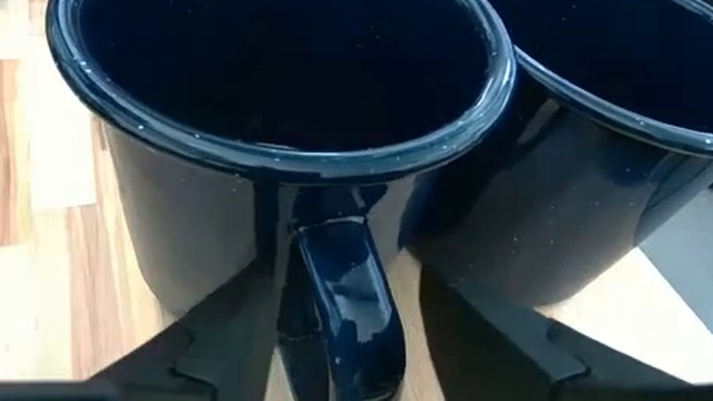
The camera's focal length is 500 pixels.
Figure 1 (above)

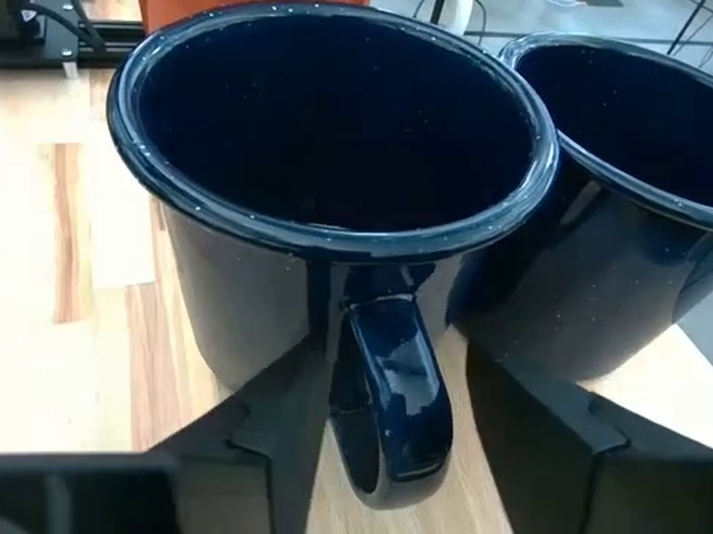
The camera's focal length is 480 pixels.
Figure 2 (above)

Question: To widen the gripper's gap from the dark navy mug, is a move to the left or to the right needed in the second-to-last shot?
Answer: left

